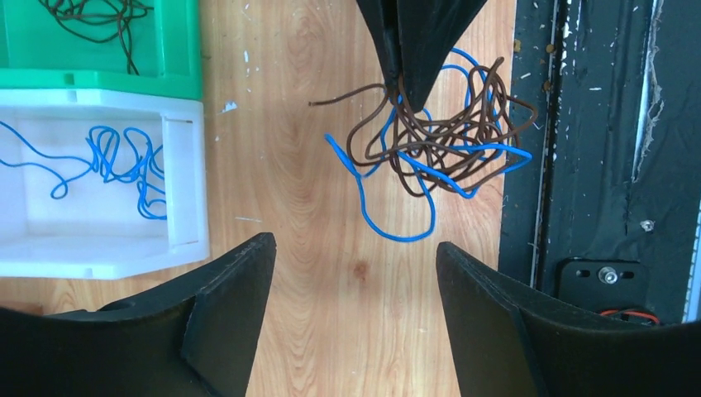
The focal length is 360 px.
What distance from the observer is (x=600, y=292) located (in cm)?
29.2

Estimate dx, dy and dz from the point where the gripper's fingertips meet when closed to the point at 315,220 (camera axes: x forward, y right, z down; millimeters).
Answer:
(151, -34, -3)

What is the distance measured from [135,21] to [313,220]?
215mm

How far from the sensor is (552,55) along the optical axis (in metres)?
0.289

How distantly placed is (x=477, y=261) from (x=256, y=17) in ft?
0.860

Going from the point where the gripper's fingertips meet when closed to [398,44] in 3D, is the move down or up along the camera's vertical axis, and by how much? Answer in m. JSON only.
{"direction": "up", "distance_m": 0.077}

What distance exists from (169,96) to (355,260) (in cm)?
18.8

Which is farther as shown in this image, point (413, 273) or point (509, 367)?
point (413, 273)

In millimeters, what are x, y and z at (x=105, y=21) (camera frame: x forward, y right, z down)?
(283, -202, -145)

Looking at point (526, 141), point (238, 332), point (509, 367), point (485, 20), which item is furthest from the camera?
point (526, 141)

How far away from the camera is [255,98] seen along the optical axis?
0.949 feet

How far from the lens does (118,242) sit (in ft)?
0.945

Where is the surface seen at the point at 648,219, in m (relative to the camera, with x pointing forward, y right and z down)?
(0.285, 0.236, 0.014)

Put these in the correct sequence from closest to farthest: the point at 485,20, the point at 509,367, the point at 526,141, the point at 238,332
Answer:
the point at 509,367 → the point at 238,332 → the point at 485,20 → the point at 526,141

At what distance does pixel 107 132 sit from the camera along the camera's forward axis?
293 mm

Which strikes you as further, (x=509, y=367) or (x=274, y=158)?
(x=274, y=158)

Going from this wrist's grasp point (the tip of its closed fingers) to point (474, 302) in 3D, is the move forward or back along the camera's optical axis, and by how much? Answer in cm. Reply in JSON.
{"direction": "back", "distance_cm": 4.7}

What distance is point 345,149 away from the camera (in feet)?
0.959

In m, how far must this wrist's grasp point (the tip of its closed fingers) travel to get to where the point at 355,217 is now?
0.150

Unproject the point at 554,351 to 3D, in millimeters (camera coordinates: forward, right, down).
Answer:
(62, 35, 26)

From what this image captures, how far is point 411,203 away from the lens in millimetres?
296

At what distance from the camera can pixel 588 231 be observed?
0.291 metres

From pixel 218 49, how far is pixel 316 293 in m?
0.217

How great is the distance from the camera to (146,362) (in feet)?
0.204

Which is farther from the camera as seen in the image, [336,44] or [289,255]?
[289,255]

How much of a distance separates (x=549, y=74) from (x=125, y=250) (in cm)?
36.3

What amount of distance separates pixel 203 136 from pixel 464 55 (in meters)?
0.209
